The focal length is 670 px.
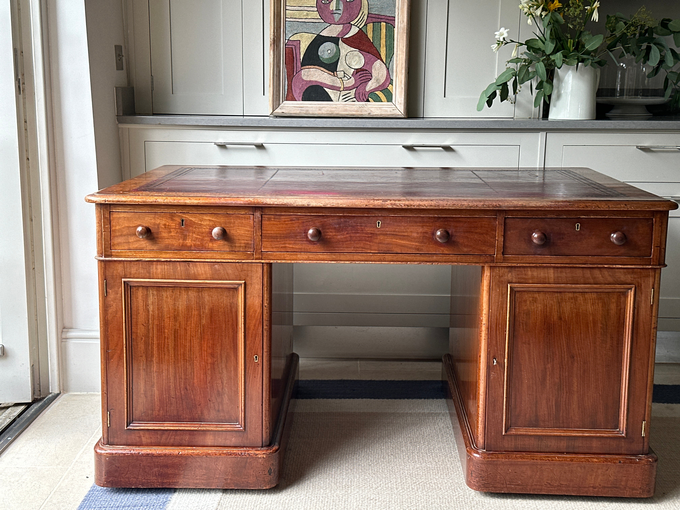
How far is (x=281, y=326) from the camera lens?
2.14 metres

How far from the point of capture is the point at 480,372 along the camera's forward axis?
180 centimetres

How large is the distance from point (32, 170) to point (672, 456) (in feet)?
7.71

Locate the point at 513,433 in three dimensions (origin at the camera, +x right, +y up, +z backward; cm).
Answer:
(47, -48, -181)

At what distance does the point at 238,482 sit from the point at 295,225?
73cm

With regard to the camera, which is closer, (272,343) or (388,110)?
(272,343)

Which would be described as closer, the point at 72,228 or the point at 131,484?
the point at 131,484

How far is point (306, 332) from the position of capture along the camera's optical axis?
3.00m

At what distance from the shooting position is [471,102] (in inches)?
118

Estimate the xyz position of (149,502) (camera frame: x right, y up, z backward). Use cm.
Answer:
(-52, -67, -181)

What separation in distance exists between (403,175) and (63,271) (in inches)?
51.9

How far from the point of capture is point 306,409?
2.41 meters

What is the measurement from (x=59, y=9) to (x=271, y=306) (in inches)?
53.8

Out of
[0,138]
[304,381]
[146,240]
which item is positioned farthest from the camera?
[304,381]

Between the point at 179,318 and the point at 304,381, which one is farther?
the point at 304,381

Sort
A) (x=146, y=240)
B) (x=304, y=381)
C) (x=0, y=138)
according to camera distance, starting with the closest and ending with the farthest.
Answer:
(x=146, y=240), (x=0, y=138), (x=304, y=381)

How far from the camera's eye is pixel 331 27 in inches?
114

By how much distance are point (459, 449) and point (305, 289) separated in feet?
3.60

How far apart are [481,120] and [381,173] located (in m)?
0.76

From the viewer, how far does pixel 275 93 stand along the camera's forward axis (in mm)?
2893

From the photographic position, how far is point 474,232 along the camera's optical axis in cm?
173

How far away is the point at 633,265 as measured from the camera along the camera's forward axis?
171cm

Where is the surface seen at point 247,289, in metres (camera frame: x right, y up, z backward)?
(-0.24, -0.09, -1.77)
